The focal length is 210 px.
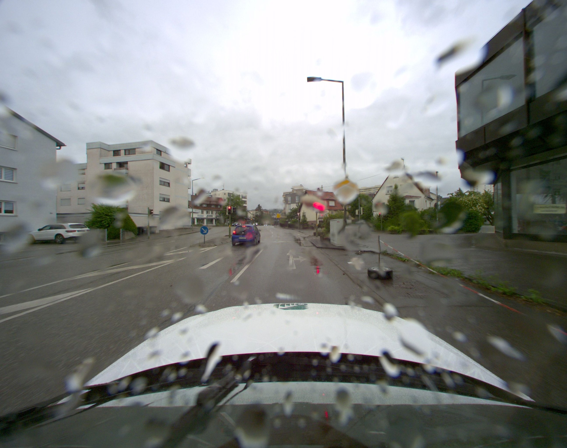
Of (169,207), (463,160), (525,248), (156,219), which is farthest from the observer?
(169,207)

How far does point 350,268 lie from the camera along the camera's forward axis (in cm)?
673

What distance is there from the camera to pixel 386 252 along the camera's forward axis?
9098mm

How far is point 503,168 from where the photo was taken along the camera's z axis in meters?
8.24

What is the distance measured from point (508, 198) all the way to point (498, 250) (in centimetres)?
204

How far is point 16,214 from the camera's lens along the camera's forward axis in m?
17.2

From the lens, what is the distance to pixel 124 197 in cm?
3677

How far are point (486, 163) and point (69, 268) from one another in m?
15.8

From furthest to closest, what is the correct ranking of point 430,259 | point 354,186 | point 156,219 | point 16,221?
point 156,219 → point 16,221 → point 354,186 → point 430,259

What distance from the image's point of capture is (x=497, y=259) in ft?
20.6

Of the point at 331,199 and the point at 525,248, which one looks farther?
the point at 331,199

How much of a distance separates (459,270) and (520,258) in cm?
248

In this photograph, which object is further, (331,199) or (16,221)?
(331,199)

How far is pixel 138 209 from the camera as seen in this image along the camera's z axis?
117 feet

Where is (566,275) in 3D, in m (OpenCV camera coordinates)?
(5.96, 1.12, 4.53)

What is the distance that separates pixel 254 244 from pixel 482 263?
11.3m

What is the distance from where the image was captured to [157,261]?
27.8 ft

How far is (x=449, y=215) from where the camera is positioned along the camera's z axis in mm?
29315

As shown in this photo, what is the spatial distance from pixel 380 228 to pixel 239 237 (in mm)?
28172

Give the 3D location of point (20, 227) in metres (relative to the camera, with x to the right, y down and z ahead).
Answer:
(-21.74, 0.41, 17.27)

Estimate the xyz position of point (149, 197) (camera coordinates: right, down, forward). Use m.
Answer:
(-22.89, -4.17, 35.11)

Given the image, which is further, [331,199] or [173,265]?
[331,199]

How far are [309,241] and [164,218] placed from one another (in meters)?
31.5
